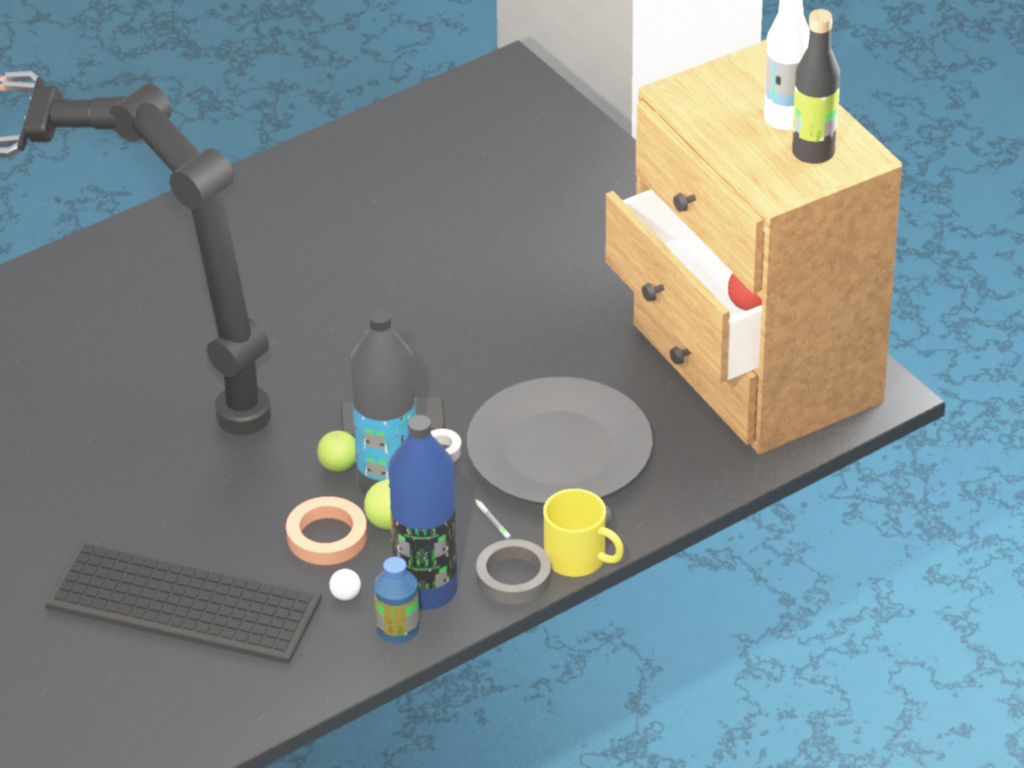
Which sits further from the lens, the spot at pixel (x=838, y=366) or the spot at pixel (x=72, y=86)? The spot at pixel (x=72, y=86)
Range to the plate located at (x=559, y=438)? 17.5 feet
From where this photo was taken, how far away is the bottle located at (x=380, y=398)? 16.8 feet
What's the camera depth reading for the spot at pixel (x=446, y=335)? 18.1 feet
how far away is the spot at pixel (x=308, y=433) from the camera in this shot 17.6 feet
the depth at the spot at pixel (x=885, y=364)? 17.5 feet
